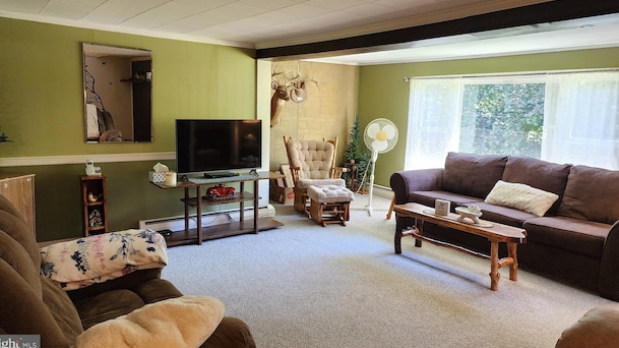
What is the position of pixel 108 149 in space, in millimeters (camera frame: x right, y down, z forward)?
(-2067, -256, 4411)

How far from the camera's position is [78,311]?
201 centimetres

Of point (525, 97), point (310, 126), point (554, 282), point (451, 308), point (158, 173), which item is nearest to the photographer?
point (451, 308)

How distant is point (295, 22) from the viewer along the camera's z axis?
3.85 metres

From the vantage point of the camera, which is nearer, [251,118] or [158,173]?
[158,173]

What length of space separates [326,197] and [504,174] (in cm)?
203

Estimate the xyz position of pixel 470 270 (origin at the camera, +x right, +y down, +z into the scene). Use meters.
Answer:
(1.46, 0.88, 3.95)

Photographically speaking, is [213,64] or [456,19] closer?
[456,19]

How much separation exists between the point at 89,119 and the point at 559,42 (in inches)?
191

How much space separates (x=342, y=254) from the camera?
14.0ft

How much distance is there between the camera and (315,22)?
3.81 meters

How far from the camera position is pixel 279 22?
3.88 metres

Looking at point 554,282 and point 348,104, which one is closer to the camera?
point 554,282

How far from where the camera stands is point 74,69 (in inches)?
162

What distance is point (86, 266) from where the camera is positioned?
2.18 meters

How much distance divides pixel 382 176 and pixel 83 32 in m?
4.78

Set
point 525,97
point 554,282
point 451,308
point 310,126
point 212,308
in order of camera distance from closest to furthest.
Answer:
point 212,308 < point 451,308 < point 554,282 < point 525,97 < point 310,126

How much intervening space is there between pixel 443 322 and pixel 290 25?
2.83m

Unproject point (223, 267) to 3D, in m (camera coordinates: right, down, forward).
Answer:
(-0.78, 0.83, 3.87)

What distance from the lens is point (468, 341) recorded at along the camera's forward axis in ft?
8.98

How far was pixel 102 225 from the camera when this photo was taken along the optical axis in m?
4.20

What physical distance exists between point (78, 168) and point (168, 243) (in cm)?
115

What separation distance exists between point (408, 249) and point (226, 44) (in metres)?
3.09
